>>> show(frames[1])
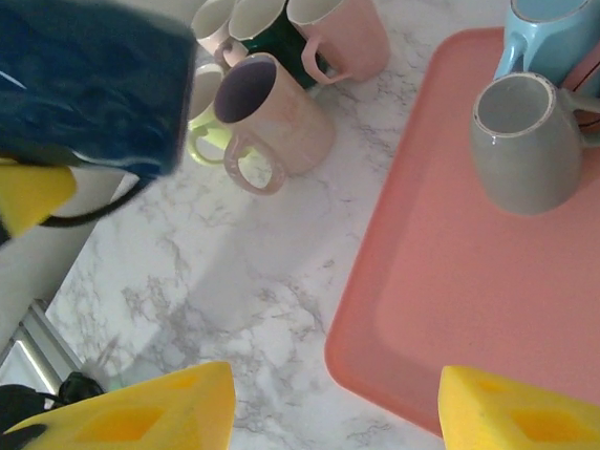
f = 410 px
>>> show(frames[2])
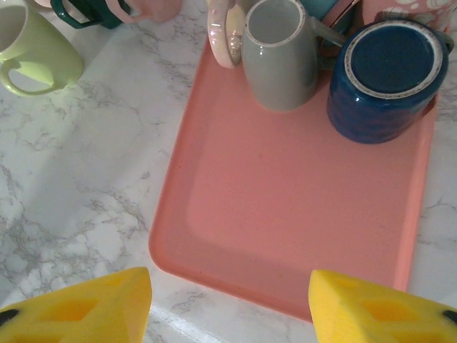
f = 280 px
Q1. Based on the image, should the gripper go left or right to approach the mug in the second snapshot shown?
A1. right

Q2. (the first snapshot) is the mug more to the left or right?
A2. left

